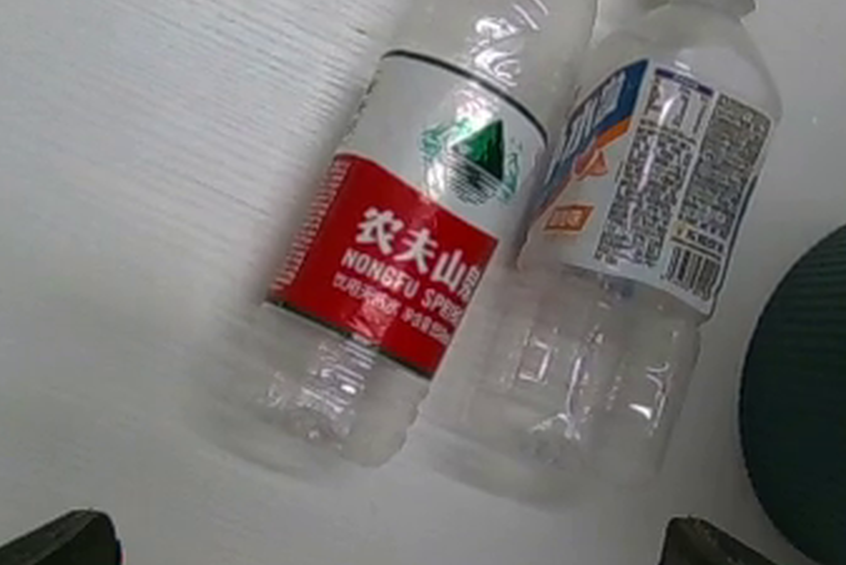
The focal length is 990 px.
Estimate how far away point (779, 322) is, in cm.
39.2
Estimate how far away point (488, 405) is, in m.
0.385
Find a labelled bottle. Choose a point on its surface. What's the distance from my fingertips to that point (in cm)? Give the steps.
Where the fingertips would meet: pixel (382, 537), depth ≈ 14.9 cm
Labelled bottle: pixel (440, 164), depth ≈ 30.3 cm
Forward = object depth − fingertip depth = 30.3 − 14.9 = 15.4 cm
Right of the fingertips ≈ 1.2 cm
Down from the fingertips ≈ -9.7 cm
Distance = √(forward² + right² + down²) = √(15.4² + 1.2² + (-9.7)²) = 18.2 cm
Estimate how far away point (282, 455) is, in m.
0.367
